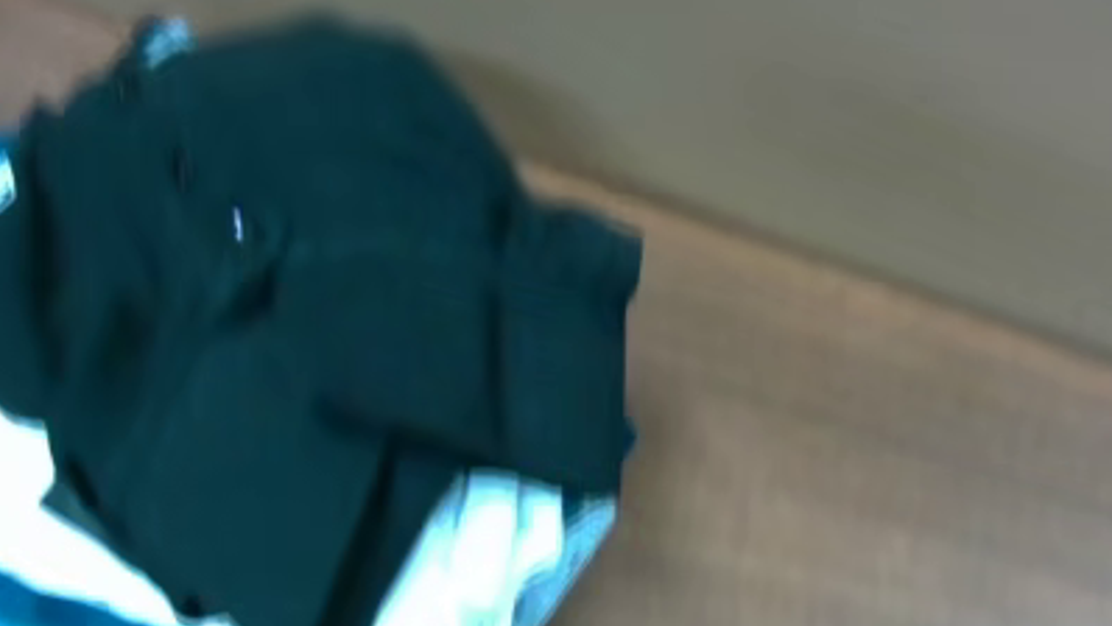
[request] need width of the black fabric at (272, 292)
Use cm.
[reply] approximately 17.0 cm
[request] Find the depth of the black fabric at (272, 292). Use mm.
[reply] approximately 259 mm
